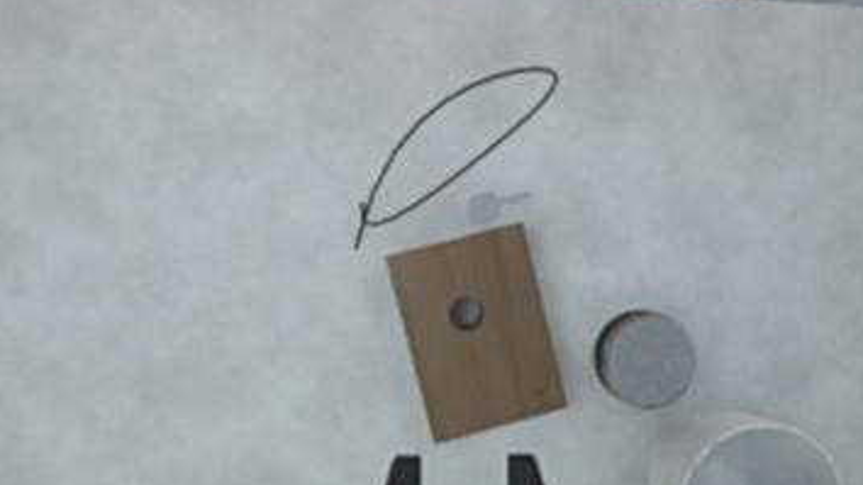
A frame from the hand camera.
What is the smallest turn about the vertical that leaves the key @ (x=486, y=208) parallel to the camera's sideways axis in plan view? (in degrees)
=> 17
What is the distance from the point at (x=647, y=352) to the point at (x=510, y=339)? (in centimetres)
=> 12.3
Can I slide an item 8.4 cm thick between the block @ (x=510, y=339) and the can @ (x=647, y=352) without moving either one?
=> nope
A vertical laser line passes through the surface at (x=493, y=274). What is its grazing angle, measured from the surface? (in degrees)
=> 90
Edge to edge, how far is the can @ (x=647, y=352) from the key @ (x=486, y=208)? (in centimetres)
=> 13.2
